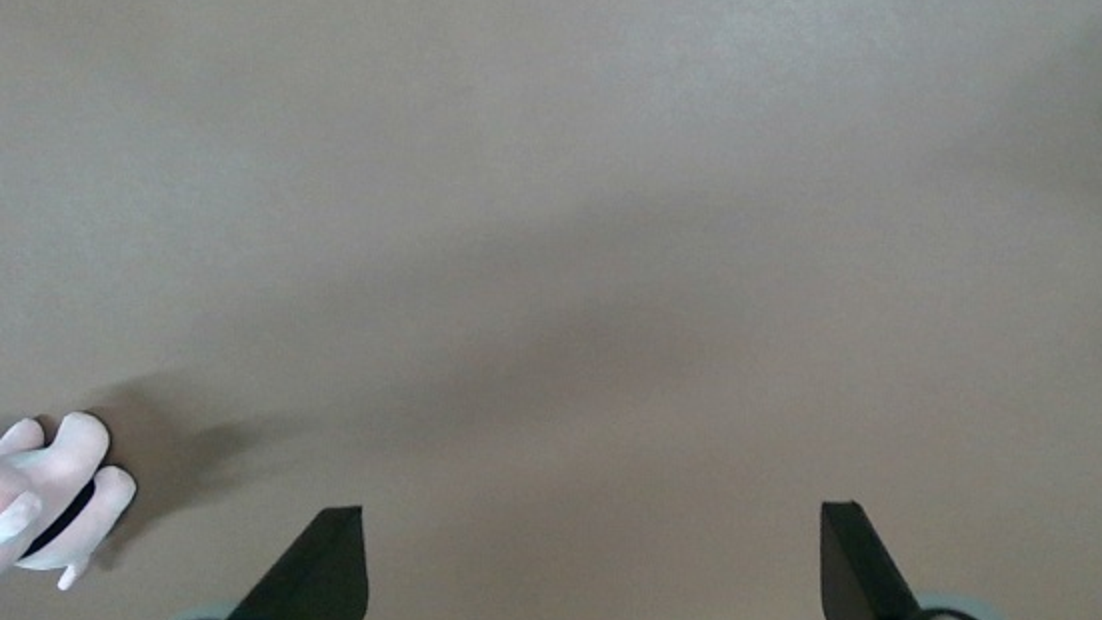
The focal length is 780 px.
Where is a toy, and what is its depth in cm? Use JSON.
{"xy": [61, 503], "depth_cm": 59.8}
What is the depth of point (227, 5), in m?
0.60
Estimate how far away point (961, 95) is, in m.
0.59
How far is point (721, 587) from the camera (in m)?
0.67
